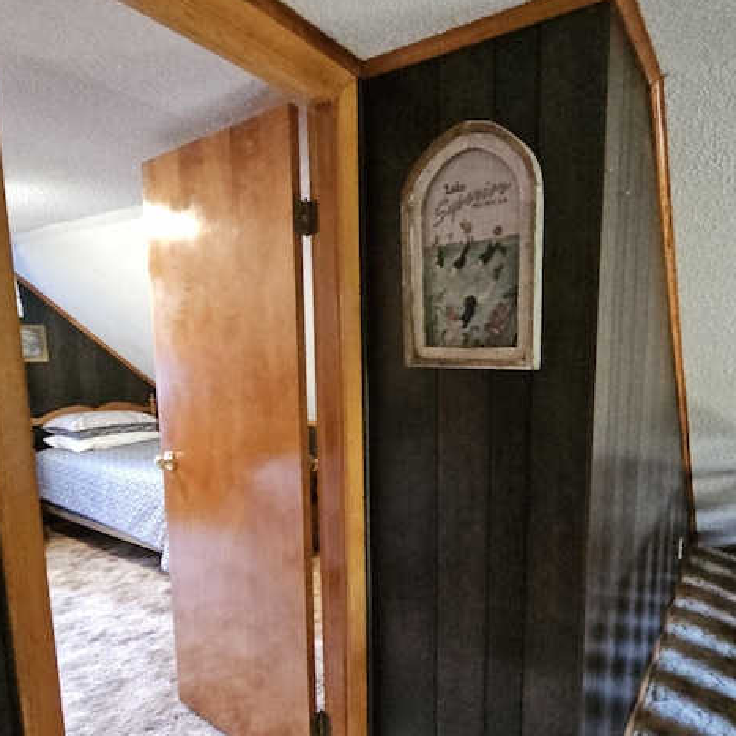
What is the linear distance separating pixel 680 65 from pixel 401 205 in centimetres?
78

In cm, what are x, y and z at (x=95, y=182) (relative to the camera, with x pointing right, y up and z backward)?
(-117, 79, -259)

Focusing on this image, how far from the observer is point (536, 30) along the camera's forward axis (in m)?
1.21

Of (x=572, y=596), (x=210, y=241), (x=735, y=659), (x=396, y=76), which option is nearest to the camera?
(x=572, y=596)

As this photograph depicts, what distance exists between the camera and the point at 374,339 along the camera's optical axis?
151 centimetres

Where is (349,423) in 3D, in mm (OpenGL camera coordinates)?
(-47, -152, -1492)

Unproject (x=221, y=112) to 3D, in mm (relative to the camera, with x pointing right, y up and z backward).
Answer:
(-434, 761, -1800)

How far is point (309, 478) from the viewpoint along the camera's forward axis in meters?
1.60

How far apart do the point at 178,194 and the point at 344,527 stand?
118 cm

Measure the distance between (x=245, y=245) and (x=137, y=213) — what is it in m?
1.76

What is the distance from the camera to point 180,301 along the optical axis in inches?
75.0

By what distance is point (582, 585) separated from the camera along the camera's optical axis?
1195 mm

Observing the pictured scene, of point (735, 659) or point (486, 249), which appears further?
point (735, 659)

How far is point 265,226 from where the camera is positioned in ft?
5.21

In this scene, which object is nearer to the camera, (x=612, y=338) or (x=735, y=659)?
(x=612, y=338)

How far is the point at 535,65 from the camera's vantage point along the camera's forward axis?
3.98 ft

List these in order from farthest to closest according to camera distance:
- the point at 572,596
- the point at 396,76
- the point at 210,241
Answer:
the point at 210,241
the point at 396,76
the point at 572,596

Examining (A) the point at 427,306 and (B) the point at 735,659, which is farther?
(B) the point at 735,659

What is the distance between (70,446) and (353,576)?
3440mm

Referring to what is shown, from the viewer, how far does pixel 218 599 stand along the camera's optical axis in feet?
6.09

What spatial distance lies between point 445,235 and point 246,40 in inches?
22.1

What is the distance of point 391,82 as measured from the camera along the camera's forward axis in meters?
1.44

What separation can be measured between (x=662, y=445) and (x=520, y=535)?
4.06 feet
